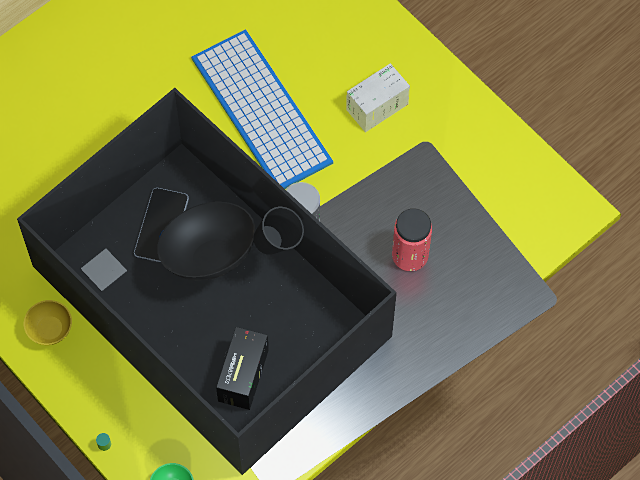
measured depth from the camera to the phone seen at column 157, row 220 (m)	3.77
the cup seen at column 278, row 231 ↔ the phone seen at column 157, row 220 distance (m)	0.29
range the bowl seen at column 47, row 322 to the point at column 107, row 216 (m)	0.25
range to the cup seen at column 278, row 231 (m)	3.62
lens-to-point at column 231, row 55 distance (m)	3.92
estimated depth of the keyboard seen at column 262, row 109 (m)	3.87
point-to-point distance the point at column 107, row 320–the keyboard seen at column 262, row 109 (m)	0.60
